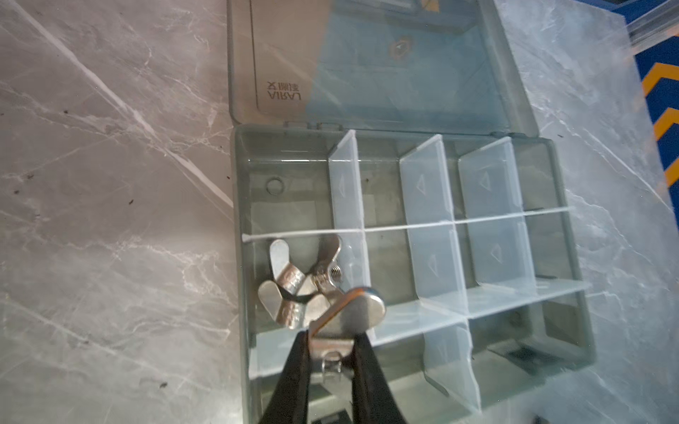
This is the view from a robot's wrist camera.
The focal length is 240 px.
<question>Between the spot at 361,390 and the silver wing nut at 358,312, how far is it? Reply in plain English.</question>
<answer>The distance is about 0.9 inches.</answer>
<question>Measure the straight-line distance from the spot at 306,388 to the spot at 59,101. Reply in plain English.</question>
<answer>Just about 9.1 inches.</answer>
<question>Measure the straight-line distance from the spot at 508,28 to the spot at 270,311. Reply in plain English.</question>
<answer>Just about 16.9 inches.</answer>
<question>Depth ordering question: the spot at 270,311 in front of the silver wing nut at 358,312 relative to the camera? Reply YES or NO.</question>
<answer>NO</answer>
